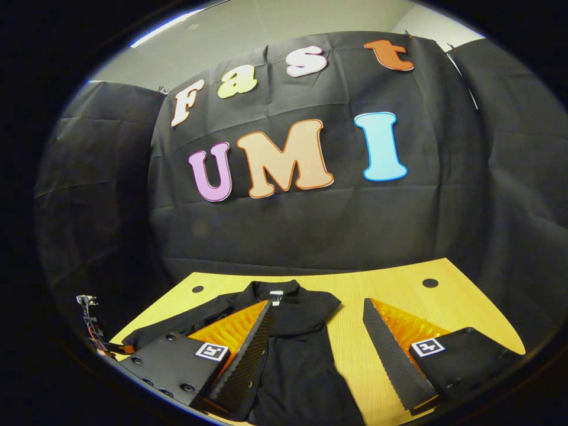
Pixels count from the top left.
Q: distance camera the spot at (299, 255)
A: 77.4 centimetres
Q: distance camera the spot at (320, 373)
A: 22.6 centimetres
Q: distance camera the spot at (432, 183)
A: 54.8 centimetres
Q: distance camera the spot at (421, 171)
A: 55.8 centimetres
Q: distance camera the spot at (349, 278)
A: 55.9 centimetres
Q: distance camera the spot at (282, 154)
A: 73.0 centimetres
